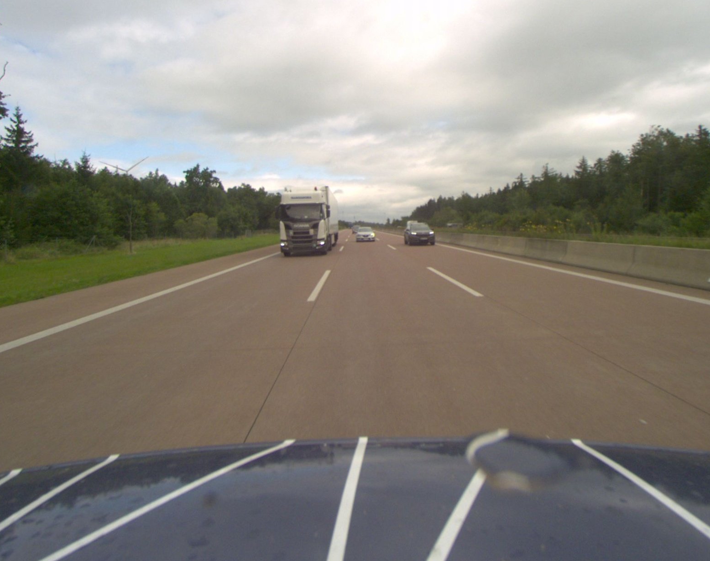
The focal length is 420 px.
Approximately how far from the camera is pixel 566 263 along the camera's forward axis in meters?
14.0

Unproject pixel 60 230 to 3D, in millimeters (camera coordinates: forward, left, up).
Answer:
(45014, 31696, 5573)

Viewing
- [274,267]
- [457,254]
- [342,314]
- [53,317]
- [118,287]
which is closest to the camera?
[342,314]

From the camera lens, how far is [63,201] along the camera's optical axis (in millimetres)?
45470

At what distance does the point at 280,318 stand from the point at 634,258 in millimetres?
9258

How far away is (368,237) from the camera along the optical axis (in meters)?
39.6

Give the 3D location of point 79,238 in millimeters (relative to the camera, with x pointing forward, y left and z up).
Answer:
(46050, 30207, 4726)

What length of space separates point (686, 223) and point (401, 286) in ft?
200

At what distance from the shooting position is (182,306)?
9.36m

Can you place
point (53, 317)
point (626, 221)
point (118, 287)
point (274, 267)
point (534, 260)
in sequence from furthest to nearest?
point (626, 221) → point (274, 267) → point (534, 260) → point (118, 287) → point (53, 317)

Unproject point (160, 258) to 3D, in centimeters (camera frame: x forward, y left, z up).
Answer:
(3394, 1570, 193)

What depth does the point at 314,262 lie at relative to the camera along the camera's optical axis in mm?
19360

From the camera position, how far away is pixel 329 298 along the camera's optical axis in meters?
9.71

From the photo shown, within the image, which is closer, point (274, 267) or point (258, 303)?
point (258, 303)

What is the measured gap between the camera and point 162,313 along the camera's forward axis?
8808 mm

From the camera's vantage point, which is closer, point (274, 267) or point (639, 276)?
point (639, 276)

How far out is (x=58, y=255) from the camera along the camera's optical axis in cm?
3530

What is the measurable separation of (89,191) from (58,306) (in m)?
46.6

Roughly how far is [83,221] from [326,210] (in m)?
37.8

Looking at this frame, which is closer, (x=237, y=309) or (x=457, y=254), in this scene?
(x=237, y=309)

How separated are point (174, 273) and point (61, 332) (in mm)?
9483

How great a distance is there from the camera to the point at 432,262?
17.4 metres

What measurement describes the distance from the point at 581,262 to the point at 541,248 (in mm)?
3098
